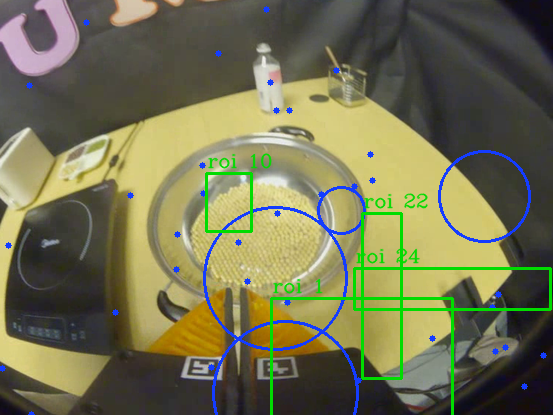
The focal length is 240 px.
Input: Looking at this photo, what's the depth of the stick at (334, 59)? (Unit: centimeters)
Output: 50.7
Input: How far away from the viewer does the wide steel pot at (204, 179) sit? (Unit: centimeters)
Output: 36.8
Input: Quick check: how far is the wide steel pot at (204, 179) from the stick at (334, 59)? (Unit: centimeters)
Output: 50.2
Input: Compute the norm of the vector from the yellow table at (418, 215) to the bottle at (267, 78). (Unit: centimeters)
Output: 43.2
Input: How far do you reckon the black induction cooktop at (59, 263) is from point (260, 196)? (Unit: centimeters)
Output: 35.8
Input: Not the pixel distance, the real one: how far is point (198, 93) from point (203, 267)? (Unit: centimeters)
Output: 55.4
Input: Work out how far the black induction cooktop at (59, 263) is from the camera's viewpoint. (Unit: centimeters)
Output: 24.1
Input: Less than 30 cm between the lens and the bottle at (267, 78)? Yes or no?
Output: No.
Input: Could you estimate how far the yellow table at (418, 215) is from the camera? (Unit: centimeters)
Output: 34.4
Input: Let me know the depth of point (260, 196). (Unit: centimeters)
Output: 38.9
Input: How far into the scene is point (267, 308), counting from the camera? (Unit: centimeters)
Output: 12.3
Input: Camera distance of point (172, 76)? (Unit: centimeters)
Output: 50.3
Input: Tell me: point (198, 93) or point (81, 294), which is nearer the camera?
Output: point (81, 294)
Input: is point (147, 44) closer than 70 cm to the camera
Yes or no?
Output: Yes.
